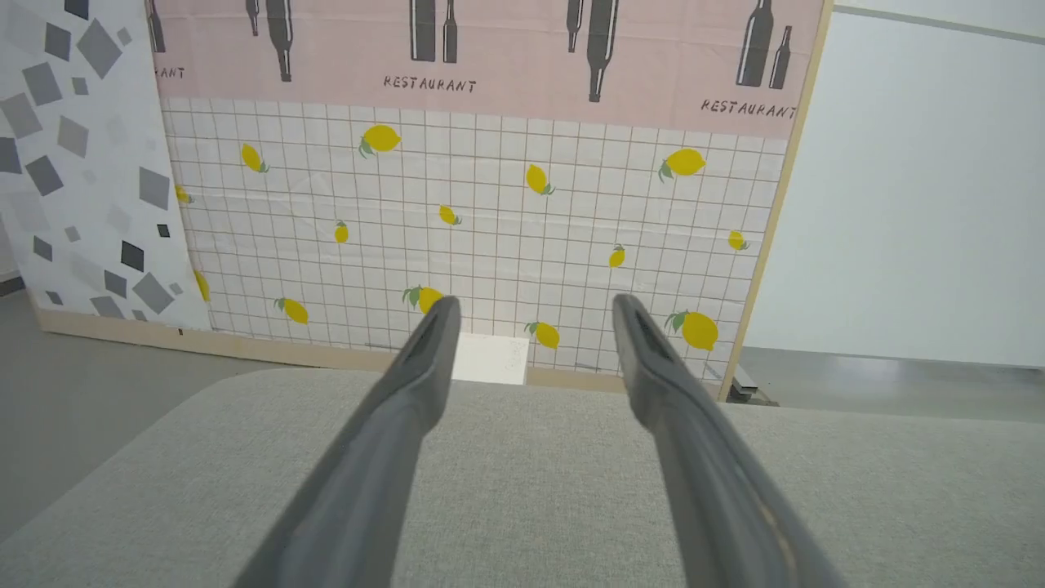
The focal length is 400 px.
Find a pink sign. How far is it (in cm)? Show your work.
Position in the image: (665, 64)
Edges: (157, 69), (807, 69)
Apparent size = 807 - 157 = 650 px
Physical size: about 125.5 cm
Distance = focal length * physical size / apparent size = 400 * 125.5 / 650 = 77.2 cm
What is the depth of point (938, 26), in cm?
80.1
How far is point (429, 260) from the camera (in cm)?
88.8
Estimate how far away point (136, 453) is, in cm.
29.7
